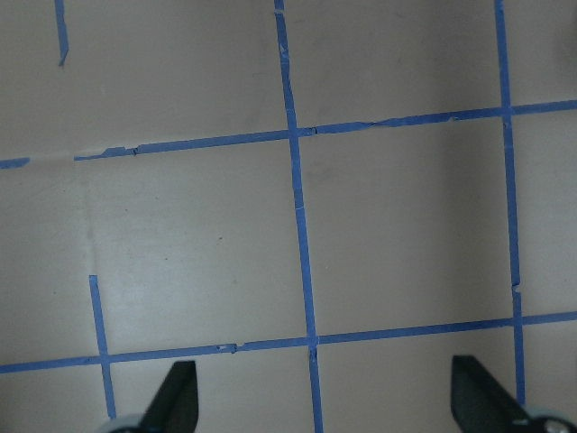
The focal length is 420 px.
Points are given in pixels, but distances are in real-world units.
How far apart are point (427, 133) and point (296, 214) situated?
17.4 cm

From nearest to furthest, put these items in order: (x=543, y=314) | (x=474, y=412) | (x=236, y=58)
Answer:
(x=474, y=412), (x=236, y=58), (x=543, y=314)

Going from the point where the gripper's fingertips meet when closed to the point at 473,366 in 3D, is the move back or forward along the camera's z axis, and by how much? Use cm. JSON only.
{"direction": "back", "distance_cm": 2.7}

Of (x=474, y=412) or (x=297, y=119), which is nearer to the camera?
(x=474, y=412)

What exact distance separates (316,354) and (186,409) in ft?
1.269

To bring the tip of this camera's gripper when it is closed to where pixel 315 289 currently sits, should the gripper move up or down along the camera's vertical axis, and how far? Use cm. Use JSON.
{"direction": "down", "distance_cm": 2.6}

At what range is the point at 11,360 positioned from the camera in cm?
49.9

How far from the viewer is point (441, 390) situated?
50.3 centimetres

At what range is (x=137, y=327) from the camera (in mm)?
495

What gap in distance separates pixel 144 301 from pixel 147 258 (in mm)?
52

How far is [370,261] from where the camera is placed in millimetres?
487

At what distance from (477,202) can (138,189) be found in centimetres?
38.8

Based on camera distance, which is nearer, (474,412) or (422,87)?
(474,412)

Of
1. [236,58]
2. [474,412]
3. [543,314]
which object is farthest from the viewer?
[543,314]

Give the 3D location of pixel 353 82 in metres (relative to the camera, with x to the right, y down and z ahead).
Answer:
(0.071, -0.150, 0.464)

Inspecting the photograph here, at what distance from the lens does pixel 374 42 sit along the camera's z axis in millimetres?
459

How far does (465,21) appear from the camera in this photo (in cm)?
45.5

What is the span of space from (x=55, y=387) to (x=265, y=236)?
0.314m

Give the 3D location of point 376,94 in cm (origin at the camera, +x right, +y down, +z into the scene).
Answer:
(9.6, -13.7, 46.5)

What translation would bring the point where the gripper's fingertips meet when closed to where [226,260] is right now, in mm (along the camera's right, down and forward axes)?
(-85, -8, 327)

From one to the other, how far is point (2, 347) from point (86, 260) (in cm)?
15.1

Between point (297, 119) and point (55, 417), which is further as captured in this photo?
point (55, 417)

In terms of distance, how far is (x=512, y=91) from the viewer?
0.463m

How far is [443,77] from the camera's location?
18.20 inches

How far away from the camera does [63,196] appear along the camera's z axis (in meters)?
0.480

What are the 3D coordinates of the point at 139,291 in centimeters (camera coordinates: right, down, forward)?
(-17.6, 8.7, 49.1)

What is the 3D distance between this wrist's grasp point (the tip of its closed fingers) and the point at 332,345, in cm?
35.2
